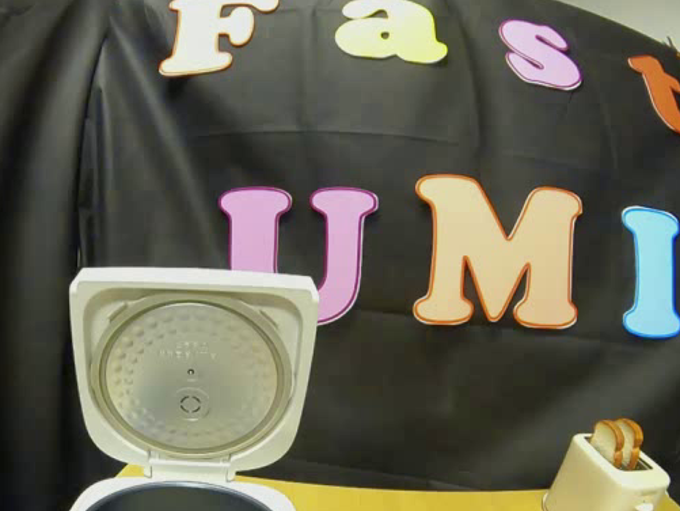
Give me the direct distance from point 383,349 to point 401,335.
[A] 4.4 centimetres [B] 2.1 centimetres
A
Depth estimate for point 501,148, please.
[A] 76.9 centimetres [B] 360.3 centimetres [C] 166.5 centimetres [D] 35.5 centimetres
A
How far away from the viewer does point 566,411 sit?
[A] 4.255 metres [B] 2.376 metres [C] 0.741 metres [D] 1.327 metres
C
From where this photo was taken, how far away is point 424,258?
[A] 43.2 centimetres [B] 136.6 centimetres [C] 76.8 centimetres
C
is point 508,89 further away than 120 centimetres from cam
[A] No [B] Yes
A
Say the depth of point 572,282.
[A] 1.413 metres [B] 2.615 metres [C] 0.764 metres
C
